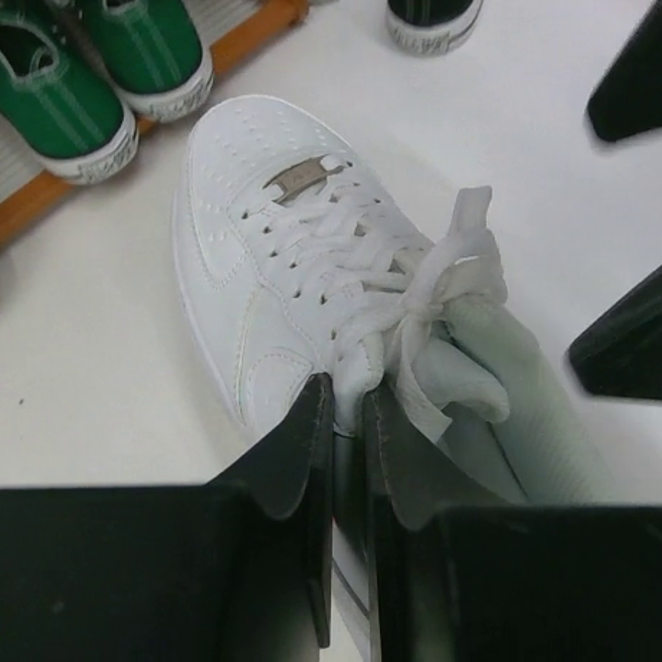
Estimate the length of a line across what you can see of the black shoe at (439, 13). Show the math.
Actual size ~ 6.5 cm
Edges: (387, 13), (478, 13)
Apparent size = 478 - 387 = 91 px
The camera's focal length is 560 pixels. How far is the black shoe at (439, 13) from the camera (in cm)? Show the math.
Distance from the camera = focal length * actual size / apparent size = 560 * 6.5 / 91 = 40.0 cm
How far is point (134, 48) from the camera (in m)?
0.34
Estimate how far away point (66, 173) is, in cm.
35.8
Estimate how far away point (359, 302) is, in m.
0.14
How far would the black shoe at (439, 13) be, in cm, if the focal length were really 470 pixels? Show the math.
Distance from the camera = focal length * actual size / apparent size = 470 * 6.5 / 91 = 33.6 cm
